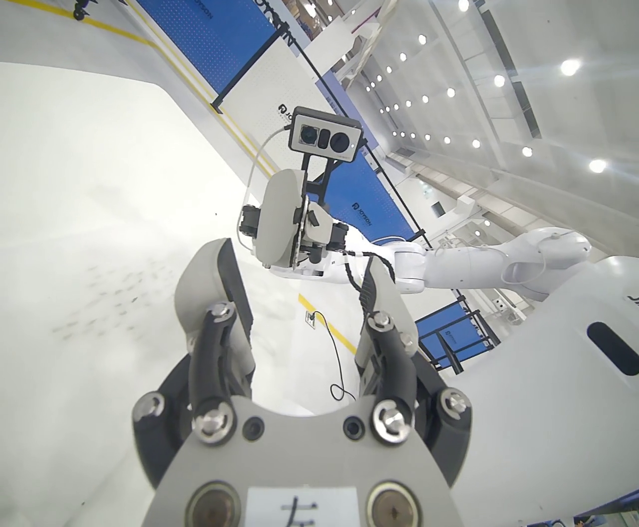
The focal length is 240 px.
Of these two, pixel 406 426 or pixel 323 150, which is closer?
pixel 406 426

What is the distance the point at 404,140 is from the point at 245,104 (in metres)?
5.16

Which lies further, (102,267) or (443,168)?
(443,168)

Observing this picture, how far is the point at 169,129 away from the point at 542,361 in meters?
0.75

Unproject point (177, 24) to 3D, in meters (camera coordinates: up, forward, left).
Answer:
(2.426, 2.215, 1.353)

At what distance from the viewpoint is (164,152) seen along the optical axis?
432mm

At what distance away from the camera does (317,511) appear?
46mm

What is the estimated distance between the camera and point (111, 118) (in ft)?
1.18

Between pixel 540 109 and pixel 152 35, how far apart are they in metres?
5.13

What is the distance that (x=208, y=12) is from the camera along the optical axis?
2.17 metres

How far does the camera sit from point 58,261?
0.692ft

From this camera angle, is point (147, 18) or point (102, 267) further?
point (147, 18)

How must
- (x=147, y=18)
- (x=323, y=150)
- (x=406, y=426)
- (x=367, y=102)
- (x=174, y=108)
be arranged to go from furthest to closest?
(x=367, y=102) > (x=147, y=18) > (x=174, y=108) > (x=323, y=150) > (x=406, y=426)

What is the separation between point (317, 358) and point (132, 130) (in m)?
1.73

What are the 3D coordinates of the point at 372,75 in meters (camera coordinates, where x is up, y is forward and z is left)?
(4.552, 5.603, -1.501)

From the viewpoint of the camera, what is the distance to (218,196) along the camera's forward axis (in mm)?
518

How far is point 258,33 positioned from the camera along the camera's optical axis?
2.26 meters

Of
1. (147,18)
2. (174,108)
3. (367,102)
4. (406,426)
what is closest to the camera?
(406,426)

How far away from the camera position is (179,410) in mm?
69

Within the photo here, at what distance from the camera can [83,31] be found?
1397 millimetres

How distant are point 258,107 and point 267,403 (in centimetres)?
302.9

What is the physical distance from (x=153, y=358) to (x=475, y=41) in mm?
5350

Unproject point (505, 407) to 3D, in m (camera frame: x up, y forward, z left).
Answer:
(-0.191, 0.297, -0.258)
